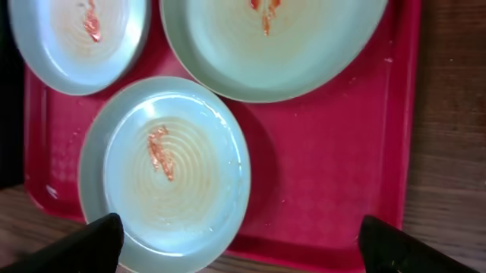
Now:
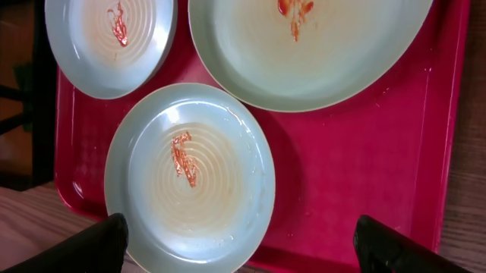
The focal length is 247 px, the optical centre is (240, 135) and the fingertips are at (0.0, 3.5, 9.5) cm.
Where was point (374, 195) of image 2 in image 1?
[344, 180]
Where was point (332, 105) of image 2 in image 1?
[303, 94]
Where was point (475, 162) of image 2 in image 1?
[432, 145]
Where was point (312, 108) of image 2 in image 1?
[284, 97]
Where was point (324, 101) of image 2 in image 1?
[296, 91]
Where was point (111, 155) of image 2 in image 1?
[85, 153]
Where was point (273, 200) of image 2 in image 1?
[249, 189]
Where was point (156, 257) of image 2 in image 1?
[133, 252]
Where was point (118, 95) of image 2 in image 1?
[92, 91]
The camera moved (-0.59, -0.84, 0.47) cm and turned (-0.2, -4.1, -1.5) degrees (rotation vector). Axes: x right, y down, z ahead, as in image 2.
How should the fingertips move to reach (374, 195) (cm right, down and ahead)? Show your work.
Match in image 1: (344, 180)
Lens distortion: small, but the point shifts too little to triangulate reliably
Estimated depth ≈ 19.2 cm
Right of the camera = (x - centre x) · depth / focal length = (374 - 240) · 19.2 / 247 = 10.4 cm
Down from the camera = (y - centre y) · depth / focal length = (195 - 135) · 19.2 / 247 = 4.7 cm
From the fingertips = (right, down, depth) - fingertips = (10.4, 4.7, 19.2) - (0.0, 3.5, 9.5) = (10.4, 1.2, 9.7) cm
Between the fingers? no
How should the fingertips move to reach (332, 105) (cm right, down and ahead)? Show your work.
Match in image 1: (303, 94)
Lens distortion: small, but the point shifts too little to triangulate reliably
Estimated depth ≈ 18.6 cm
Right of the camera = (x - centre x) · depth / focal length = (332 - 240) · 18.6 / 247 = 6.9 cm
Down from the camera = (y - centre y) · depth / focal length = (105 - 135) · 18.6 / 247 = -2.3 cm
From the fingertips = (right, down, depth) - fingertips = (6.9, -2.3, 18.6) - (0.0, 3.5, 9.5) = (6.9, -5.8, 9.1) cm
Between the fingers? no
